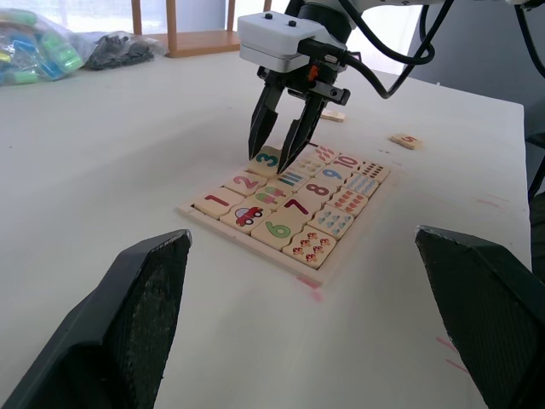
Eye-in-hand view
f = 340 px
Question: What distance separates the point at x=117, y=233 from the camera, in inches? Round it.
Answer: About 9 in.

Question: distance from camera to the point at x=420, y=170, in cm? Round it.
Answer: Maybe 38 cm.

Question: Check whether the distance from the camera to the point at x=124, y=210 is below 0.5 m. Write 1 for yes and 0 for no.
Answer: 1

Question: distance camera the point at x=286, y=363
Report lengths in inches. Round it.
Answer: The camera is 7 in from the point at x=286, y=363.

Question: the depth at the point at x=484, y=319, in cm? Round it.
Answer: The point at x=484, y=319 sits about 7 cm away.

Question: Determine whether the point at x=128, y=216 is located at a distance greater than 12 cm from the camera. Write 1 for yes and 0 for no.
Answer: 1

